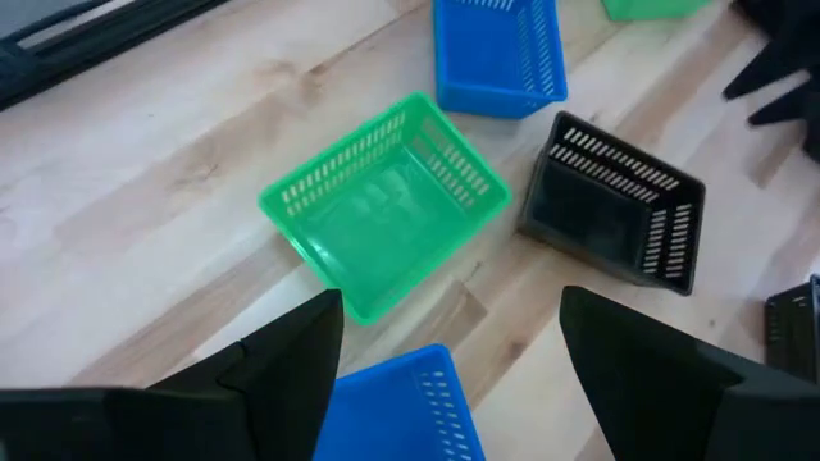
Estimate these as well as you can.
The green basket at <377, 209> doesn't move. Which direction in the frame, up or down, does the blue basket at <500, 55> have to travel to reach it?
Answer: Down
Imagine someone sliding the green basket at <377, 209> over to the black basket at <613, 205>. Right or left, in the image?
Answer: Right
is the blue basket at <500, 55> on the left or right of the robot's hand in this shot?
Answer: Right
